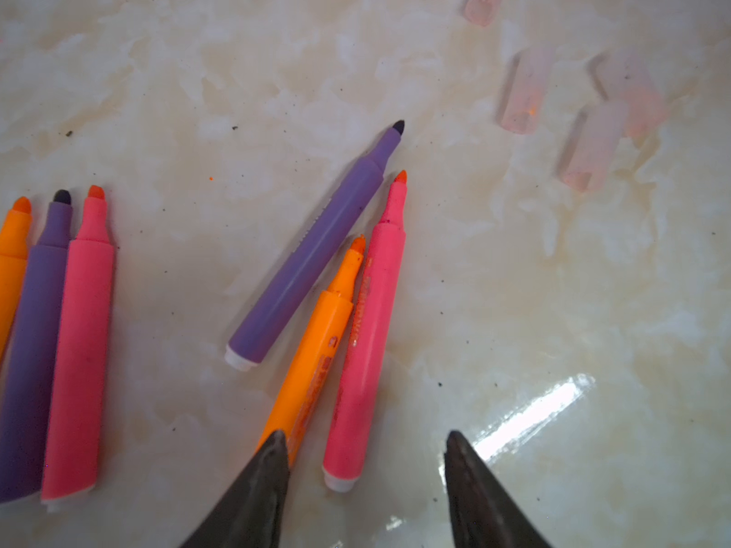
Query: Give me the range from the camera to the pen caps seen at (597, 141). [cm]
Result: 14.6 centimeters
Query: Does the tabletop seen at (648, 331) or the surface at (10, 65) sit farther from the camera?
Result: the surface at (10, 65)
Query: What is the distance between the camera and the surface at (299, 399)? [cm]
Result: 11.8 centimeters
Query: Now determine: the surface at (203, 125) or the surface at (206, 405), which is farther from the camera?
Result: the surface at (203, 125)
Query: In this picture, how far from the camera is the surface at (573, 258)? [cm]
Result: 13.9 centimeters
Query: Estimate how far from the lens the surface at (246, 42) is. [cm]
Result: 15.9 centimeters
